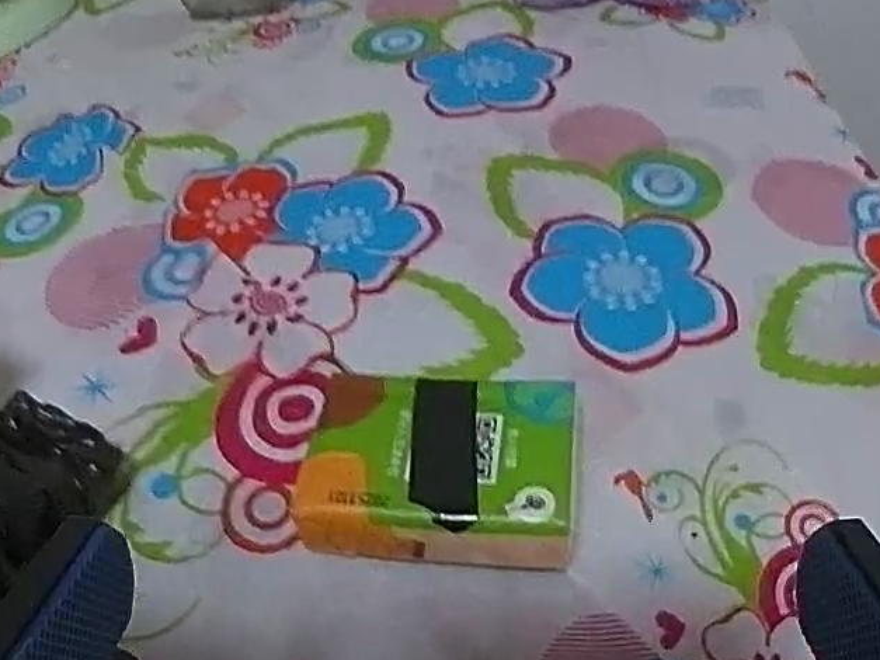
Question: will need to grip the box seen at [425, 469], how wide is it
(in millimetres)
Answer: 72 mm

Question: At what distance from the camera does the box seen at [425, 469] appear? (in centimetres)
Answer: 22.3 cm

